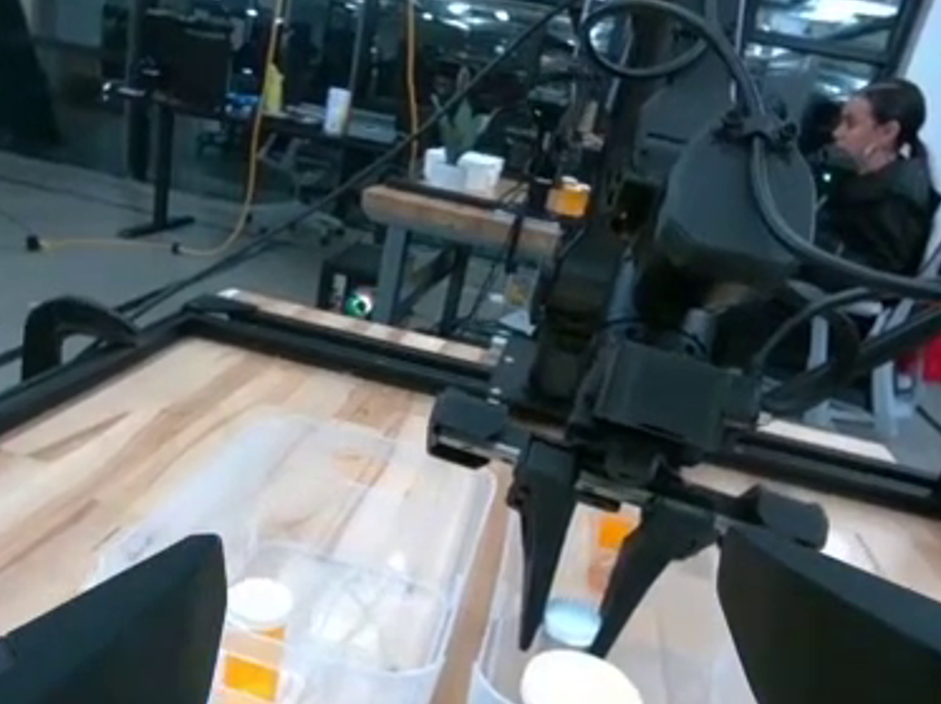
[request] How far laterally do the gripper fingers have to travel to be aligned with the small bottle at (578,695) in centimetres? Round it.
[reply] Right 6 cm.
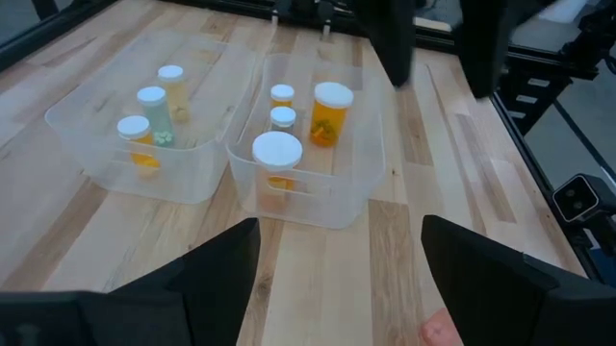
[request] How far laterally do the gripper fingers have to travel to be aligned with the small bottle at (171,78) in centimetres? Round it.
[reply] Left 16 cm.
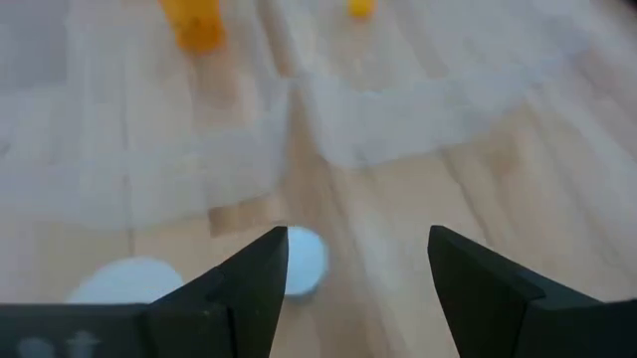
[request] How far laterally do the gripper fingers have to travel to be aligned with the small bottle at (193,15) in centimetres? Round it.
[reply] Left 10 cm.
